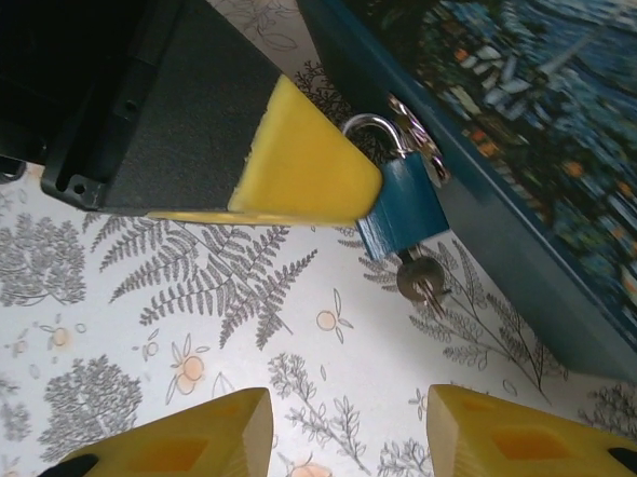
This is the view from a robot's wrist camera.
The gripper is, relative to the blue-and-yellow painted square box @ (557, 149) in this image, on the left.
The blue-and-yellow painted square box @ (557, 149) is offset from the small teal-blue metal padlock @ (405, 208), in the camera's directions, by 2.7cm right, 1.0cm up and 3.1cm back.
